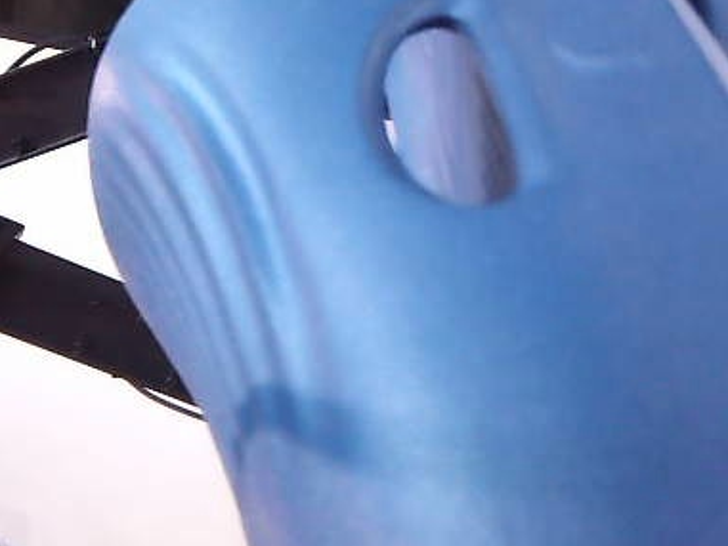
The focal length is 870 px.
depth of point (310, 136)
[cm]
I'd estimate 10.3 centimeters.
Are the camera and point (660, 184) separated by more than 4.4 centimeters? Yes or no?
Yes.
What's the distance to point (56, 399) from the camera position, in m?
1.110 meters from the camera.
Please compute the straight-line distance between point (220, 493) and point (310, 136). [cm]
My estimate is 107.9 centimeters.
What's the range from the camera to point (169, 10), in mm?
The camera is 116 millimeters from point (169, 10).
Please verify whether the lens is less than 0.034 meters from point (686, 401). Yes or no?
No.
